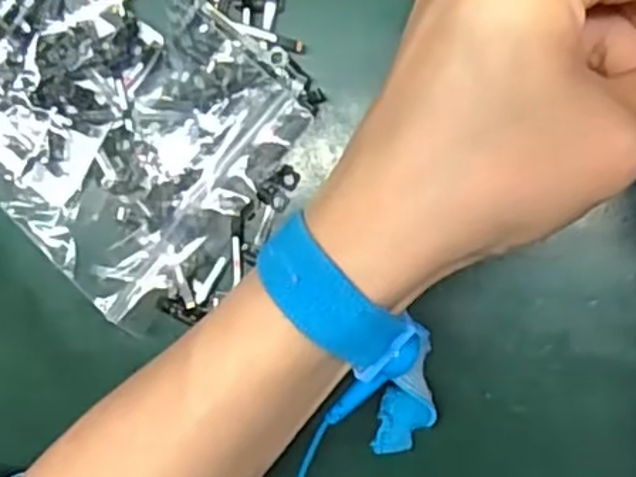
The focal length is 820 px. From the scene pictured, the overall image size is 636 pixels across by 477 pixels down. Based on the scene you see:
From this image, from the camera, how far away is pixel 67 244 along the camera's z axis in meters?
0.282

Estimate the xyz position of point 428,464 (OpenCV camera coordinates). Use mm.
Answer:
(38, 81, 286)

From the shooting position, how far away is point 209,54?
0.904 feet

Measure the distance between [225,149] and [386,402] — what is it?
10.0 cm

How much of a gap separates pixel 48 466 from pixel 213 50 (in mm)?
145

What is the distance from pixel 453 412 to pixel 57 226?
153 millimetres

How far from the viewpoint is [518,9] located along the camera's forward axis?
20.6 cm

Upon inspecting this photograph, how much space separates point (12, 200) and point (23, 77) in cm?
4.2

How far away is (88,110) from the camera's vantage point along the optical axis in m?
0.280

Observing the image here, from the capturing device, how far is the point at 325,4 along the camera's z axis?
0.280 meters

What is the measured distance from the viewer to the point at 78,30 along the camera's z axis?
278 mm

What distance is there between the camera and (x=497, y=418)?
0.283m

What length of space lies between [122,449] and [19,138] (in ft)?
0.384

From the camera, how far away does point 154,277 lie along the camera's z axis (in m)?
0.282

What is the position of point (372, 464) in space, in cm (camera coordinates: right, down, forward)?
(1.9, 8.1, 28.7)

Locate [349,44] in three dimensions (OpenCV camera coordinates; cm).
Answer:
(1.0, -6.4, 28.1)

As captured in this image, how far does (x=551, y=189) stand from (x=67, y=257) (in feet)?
0.541

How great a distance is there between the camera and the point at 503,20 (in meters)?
0.206
